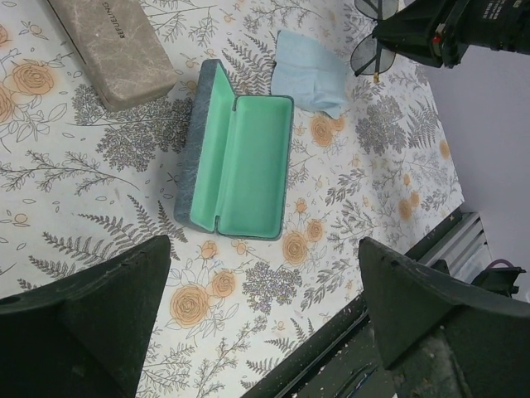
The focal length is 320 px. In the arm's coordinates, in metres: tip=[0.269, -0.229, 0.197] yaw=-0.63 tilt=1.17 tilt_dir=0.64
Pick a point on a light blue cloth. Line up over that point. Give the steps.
Light blue cloth: pixel (310, 74)
Going straight down, the gripper lands at: (145, 256)
Offset right in the image ~ 0.200 m
Offset up in the image ~ 0.262 m
Image right, in the arm's axes = (cos(yaw), sin(yaw)) = (cos(-0.63), sin(-0.63)) = (0.808, -0.589)
Image up, in the arm's axes = (-sin(yaw), cos(yaw)) = (0.589, 0.808)
Move = offset right * image right + offset up * image up = 0.200 * (0.808, -0.589) + 0.262 * (0.589, 0.808) = (0.316, 0.094) m
Target = tip + move = (0.269, -0.229) + (0.316, 0.094) = (0.585, -0.135) m
Length of the move = sqrt(0.316**2 + 0.094**2) = 0.330 m
Lined up before moving (within 0.02 m)? 0.330 >= 0.02, so no
